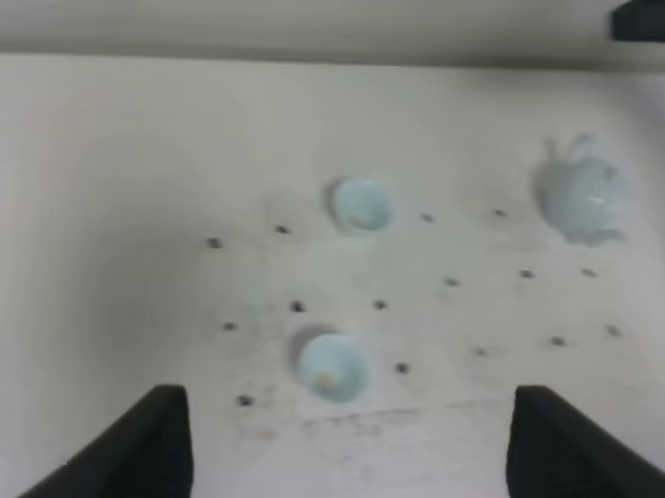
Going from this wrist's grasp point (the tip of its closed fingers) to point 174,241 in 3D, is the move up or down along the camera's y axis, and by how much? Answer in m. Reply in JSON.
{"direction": "up", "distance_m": 0.040}

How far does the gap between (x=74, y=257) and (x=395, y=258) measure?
0.940ft

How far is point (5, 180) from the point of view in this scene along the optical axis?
531 mm

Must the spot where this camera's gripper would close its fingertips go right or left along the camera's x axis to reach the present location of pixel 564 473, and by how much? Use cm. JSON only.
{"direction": "right", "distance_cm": 3.0}

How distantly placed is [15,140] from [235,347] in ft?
0.865

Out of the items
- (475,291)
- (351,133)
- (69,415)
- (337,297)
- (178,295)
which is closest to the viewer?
(69,415)

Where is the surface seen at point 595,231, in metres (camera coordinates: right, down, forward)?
(0.268, -0.022, 0.660)

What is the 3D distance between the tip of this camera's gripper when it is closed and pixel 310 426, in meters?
0.401

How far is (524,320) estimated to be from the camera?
62.3 cm

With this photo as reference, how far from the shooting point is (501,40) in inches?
32.08

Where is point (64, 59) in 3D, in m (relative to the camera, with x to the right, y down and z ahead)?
(-0.260, -0.185, 0.606)

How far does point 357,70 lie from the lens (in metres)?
0.715

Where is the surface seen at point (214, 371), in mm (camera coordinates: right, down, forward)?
(-99, 95, 506)

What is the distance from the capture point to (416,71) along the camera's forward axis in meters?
0.742

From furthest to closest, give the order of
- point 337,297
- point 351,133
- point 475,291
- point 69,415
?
point 351,133 → point 475,291 → point 337,297 → point 69,415

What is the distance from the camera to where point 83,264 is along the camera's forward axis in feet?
1.691

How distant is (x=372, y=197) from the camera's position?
24.12 inches

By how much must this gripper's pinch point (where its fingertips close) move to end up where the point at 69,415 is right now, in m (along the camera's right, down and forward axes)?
(-0.198, 0.087, 0.336)

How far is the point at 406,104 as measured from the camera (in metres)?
0.714

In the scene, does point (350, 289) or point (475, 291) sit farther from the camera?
point (475, 291)

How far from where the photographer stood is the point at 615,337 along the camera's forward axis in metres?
0.648

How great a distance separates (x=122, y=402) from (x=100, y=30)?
0.384 metres

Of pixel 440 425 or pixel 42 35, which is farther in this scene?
pixel 42 35

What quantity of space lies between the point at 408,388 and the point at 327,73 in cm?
35.8

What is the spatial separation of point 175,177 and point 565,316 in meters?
0.407

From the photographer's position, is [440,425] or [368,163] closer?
[440,425]

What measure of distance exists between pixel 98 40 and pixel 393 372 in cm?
44.9
